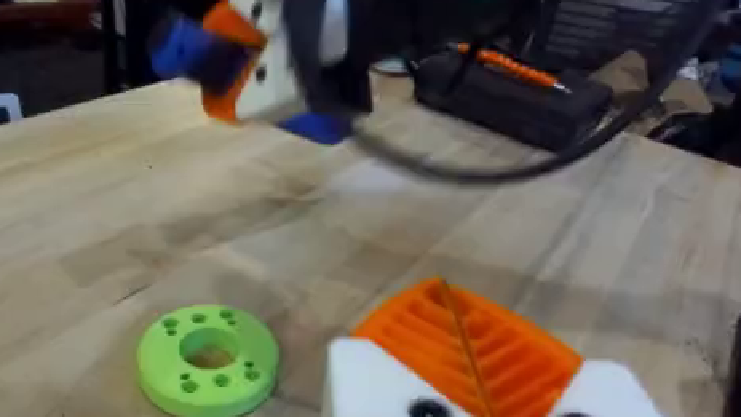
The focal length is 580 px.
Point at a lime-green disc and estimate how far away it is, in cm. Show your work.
Location: (206, 345)
Opposite edges: (138, 363), (278, 363)
Size in pixels = 278 − 138 = 140 px
True size ≈ 8.6 cm
Depth = focal length × true size ÷ size in pixels = 580 × 8.6 ÷ 140 = 35.6 cm
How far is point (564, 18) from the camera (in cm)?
153.8
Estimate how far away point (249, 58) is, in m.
0.359
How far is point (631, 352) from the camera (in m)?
0.450
